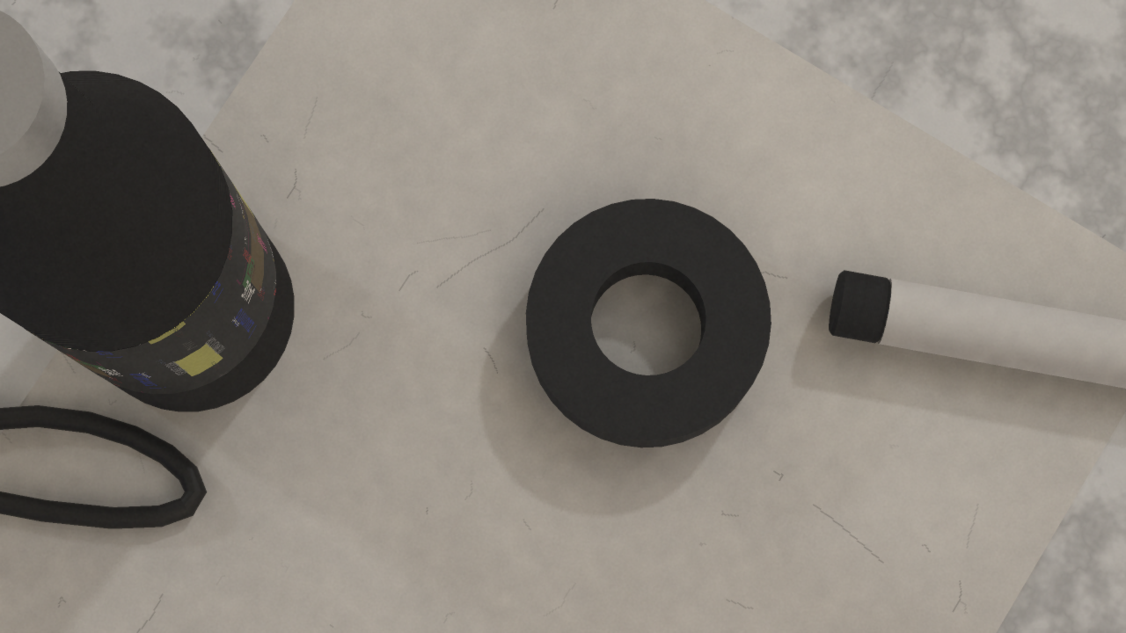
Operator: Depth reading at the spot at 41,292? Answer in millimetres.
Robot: 431 millimeters
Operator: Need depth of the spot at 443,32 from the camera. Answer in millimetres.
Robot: 602 millimeters
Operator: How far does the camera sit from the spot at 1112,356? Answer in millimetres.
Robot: 568 millimeters
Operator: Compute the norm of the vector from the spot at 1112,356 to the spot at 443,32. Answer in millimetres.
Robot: 213 millimeters
